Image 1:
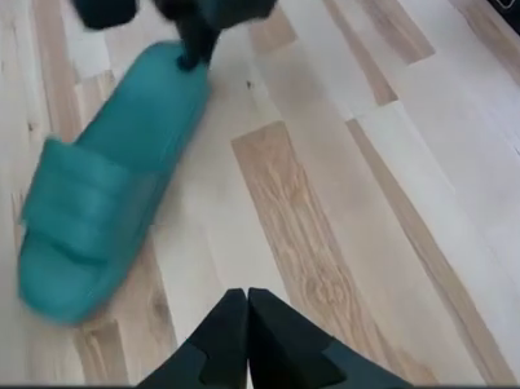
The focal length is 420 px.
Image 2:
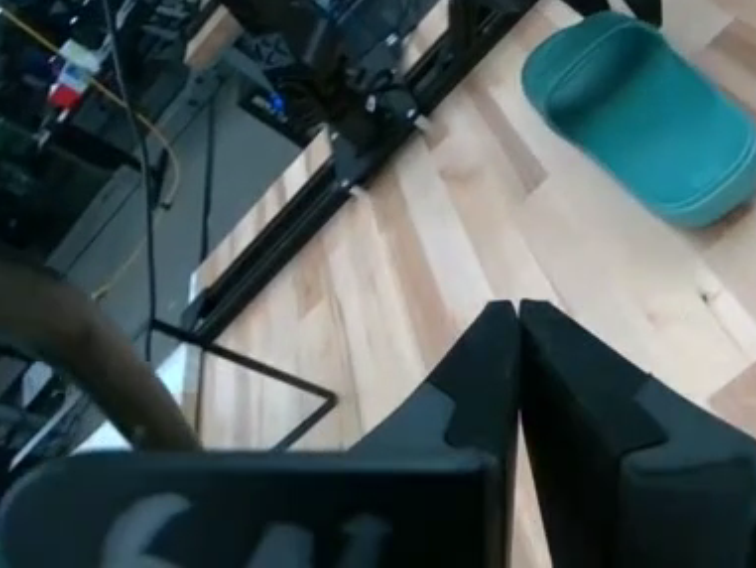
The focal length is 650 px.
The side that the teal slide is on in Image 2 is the right.
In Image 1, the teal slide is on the left.
